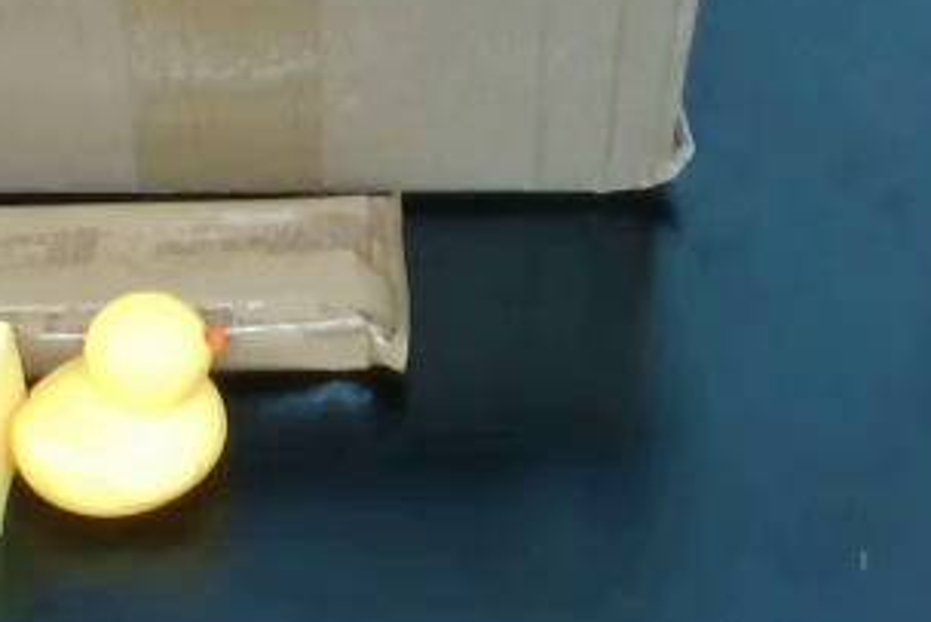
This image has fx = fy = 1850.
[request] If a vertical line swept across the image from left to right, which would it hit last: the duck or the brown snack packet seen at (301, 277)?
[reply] the brown snack packet
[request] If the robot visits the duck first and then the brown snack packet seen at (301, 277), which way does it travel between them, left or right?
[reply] right
